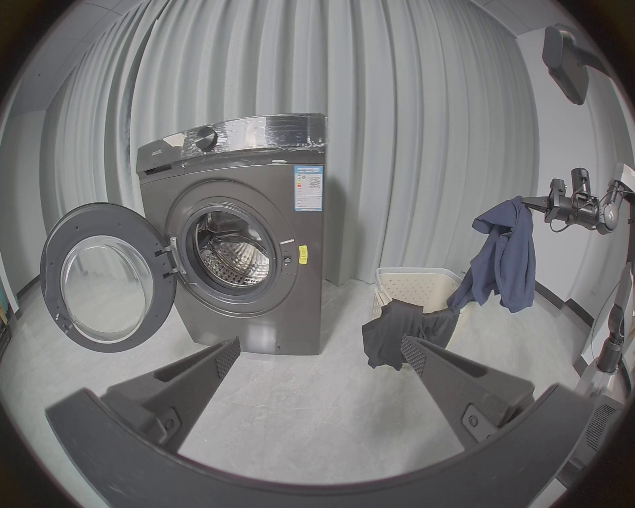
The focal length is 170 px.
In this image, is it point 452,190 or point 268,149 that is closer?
point 268,149

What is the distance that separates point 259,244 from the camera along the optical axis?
747 millimetres

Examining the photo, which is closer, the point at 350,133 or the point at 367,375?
the point at 367,375

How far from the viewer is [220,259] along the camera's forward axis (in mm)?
720

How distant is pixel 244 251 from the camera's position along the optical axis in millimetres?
784

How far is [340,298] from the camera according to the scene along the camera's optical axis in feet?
3.440

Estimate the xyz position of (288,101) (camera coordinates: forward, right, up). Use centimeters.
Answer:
(74.5, -15.7, 83.5)

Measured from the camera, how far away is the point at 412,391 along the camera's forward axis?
19.27 inches

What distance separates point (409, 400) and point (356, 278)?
2.812ft

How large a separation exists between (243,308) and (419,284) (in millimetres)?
734

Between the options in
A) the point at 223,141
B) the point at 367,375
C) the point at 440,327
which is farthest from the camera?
the point at 367,375

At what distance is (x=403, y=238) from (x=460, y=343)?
2.311 feet

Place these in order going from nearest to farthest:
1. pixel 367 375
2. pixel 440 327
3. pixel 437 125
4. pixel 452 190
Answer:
pixel 440 327
pixel 367 375
pixel 437 125
pixel 452 190

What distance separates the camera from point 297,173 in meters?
0.385

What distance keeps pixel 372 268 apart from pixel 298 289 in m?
0.752

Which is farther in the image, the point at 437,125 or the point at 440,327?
the point at 437,125

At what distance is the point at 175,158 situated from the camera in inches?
13.49

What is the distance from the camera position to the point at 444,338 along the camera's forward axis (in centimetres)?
45.6

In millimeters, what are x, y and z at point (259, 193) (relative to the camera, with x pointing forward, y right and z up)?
(408, -145, 150)

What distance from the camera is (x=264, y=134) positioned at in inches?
13.47

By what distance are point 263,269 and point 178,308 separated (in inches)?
16.27

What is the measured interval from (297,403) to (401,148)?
4.404ft

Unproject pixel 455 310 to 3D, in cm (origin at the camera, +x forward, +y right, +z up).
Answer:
(44.9, 45.0, -18.6)
